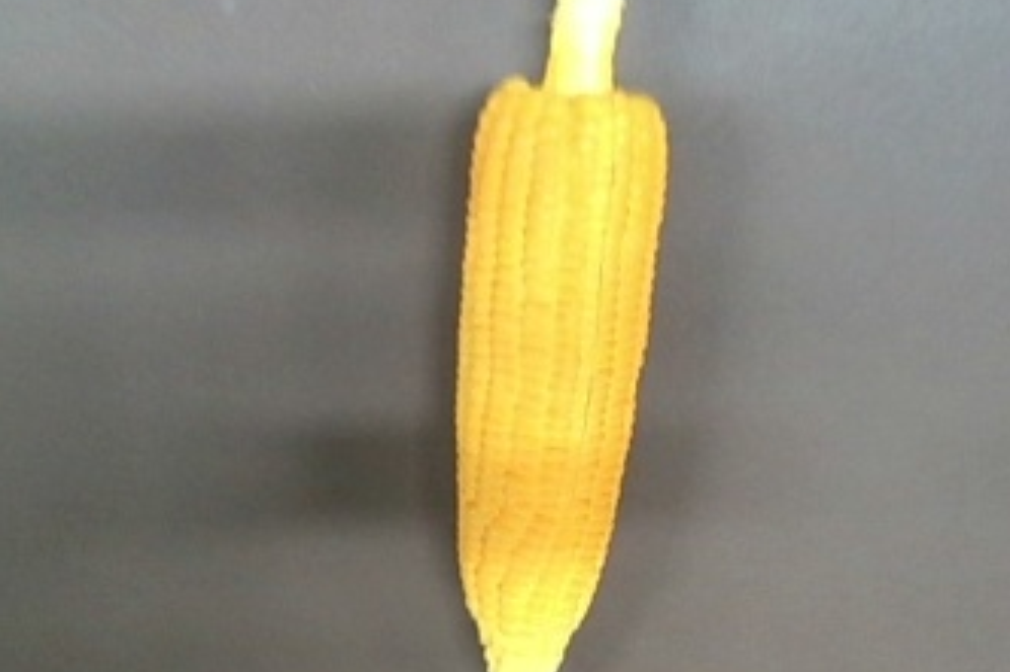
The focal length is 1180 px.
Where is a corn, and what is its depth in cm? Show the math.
Pixel: (570, 150)
Endpoints: (459, 330), (647, 347)
Span in pixels = √((647 − 459)² + (347 − 330)²) = 189 px
True span ≈ 4.9 cm
Depth = focal length × true span / span in pixels = 1180 × 4.9 / 189 = 30.6 cm
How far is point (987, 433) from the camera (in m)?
0.342
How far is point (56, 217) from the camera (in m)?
0.332
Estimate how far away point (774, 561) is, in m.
0.354
